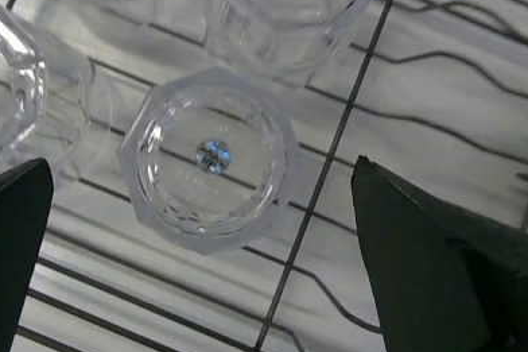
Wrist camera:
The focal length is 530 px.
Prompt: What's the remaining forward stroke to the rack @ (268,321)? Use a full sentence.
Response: For the fingertips to be even with the rack, the arm must advance 12 mm.

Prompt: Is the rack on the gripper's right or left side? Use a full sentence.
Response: Relative to the gripper, the rack is on the right.

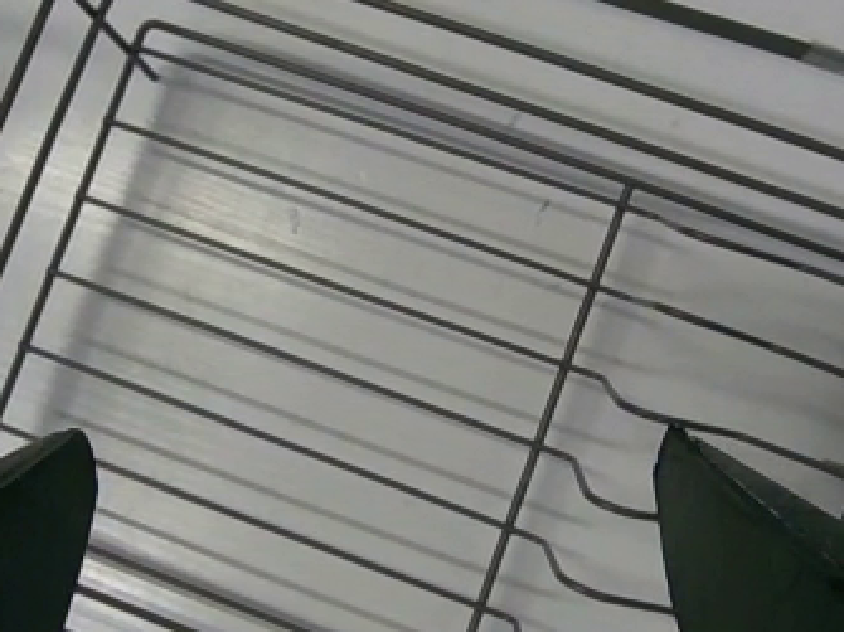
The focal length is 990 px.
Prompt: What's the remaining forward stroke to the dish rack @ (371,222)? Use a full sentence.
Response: For the fingertips to be even with the dish rack, the arm must advance 196 mm.

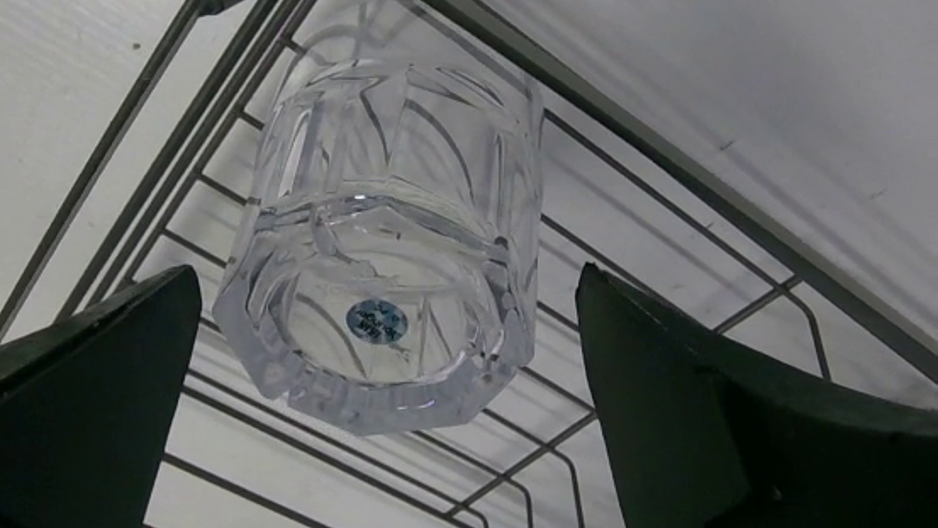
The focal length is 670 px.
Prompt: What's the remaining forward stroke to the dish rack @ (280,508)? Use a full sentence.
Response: For the fingertips to be even with the dish rack, the arm must advance 25 mm.

